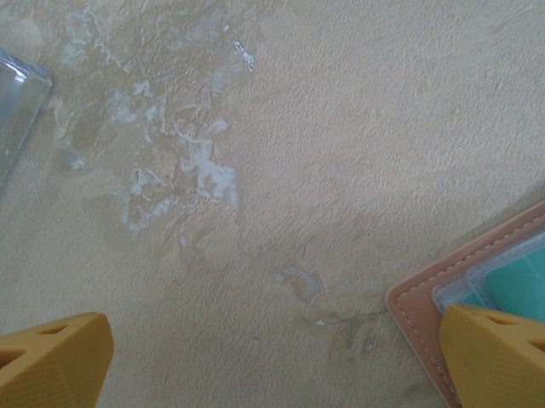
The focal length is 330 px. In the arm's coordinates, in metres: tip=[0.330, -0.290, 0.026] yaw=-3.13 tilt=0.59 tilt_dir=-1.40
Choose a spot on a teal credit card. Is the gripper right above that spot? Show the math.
Teal credit card: pixel (521, 290)
Going straight down, the gripper lands at: (275, 315)
Error right in the image ≈ 0.069 m
Error up in the image ≈ 0.009 m
Image right, in the arm's axes = (cos(yaw), sin(yaw)) = (cos(-3.13), sin(-3.13)) = (-1.000, -0.012)
Image up, in the arm's axes = (-sin(yaw), cos(yaw)) = (0.012, -1.000)
Move = error right × image right + error up × image up = 0.069 × (-1.000, -0.012) + 0.009 × (0.012, -1.000) = (-0.069, -0.010) m
New position = tip + move = (0.330, -0.290) + (-0.069, -0.010) = (0.261, -0.300) m
Distance to move = √((-0.069)² + (-0.010)²) = 0.070 m
Lined up (within 0.02 m)? 0.070 ≥ 0.02, so no
